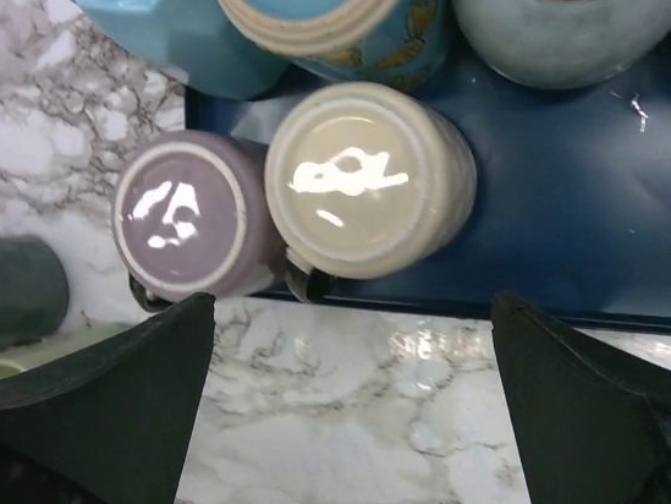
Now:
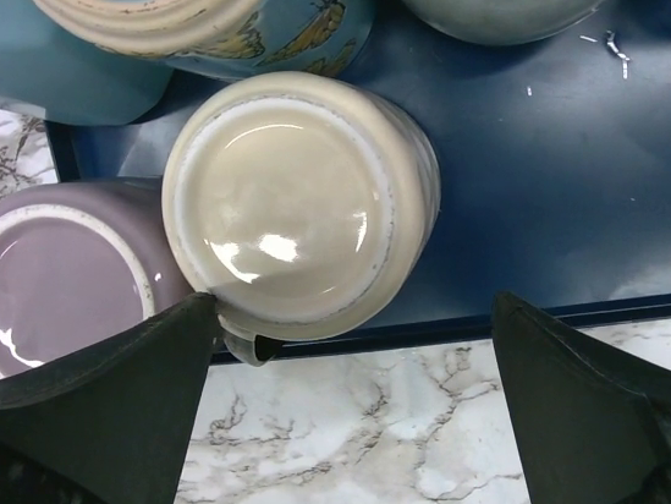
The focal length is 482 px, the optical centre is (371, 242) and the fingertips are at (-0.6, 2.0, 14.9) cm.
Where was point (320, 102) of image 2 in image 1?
[391, 108]
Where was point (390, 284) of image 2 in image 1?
[414, 246]
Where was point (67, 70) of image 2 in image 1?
[221, 55]
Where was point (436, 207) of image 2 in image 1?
[468, 206]
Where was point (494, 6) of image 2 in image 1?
[531, 60]
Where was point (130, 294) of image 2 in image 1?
[231, 216]
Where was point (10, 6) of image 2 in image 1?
[202, 8]
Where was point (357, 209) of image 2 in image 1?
[402, 187]
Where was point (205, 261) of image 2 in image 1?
[288, 205]
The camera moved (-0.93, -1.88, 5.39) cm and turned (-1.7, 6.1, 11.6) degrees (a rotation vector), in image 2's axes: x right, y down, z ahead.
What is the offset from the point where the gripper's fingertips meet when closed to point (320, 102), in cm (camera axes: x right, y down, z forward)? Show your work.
Same point in image 1: (391, 108)
Lens distortion: small
With the camera's turn undone = (391, 108) rotated by (1.7, -6.1, -11.6) degrees = (311, 96)
Shift in x = 311 − 320 = -9 px, too small to triangulate
Depth by eye ≈ 13.4 cm
Right of the camera = (x − centre x) × depth ÷ focal length = (320 − 371) × 13.4 ÷ 482 = -1.4 cm
Down from the camera = (y − centre y) × depth ÷ focal length = (102 − 242) × 13.4 ÷ 482 = -3.9 cm
Offset = (right, down, depth) − fingertips = (-1.4, -3.9, 13.4) − (-0.6, 2.0, 14.9) = (-0.8, -5.9, -1.5) cm
Would closing now pinch that exact spot? no
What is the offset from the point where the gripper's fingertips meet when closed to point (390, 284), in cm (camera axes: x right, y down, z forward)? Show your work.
Same point in image 1: (414, 246)
Lens distortion: small
With the camera's turn undone = (414, 246) rotated by (1.7, -6.1, -11.6) degrees = (361, 228)
Shift in y = 228 − 284 = -56 px
Pixels from centre = 228 − 242 = -14 px
Depth = (focal length × move down − pixels from centre × move ahead) ÷ shift = (482 × (-1.88) − (-14) × 5.39) ÷ (-56) = (-906.16 − (-75.46)) ÷ (-56) = -830.7 ÷ (-56) = 14.8 cm
Right of the camera = (x − centre x) × depth ÷ focal length = (390 − 371) × 14.8 ÷ 482 = 0.6 cm
Down from the camera = (y − centre y) × depth ÷ focal length = (284 − 242) × 14.8 ÷ 482 = 1.3 cm
Offset = (right, down, depth) − fingertips = (0.6, 1.3, 14.8) − (-0.6, 2.0, 14.9) = (1.2, -0.7, -0.1) cm
Would closing now pinch that exact spot? yes
